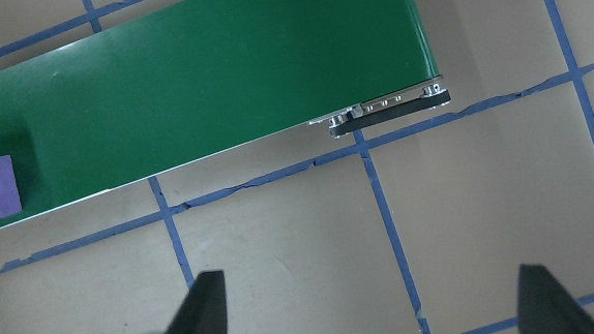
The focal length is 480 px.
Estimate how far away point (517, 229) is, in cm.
52.5
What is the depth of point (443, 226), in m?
0.53
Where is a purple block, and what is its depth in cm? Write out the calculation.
Position in the image: (10, 201)
Endpoints: (10, 158), (10, 215)
Size in pixels = 215 − 158 = 57 px
Actual size ≈ 5.7 cm
Distance = focal length × actual size ÷ size in pixels = 480 × 5.7 ÷ 57 = 48.0 cm
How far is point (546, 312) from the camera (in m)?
0.12
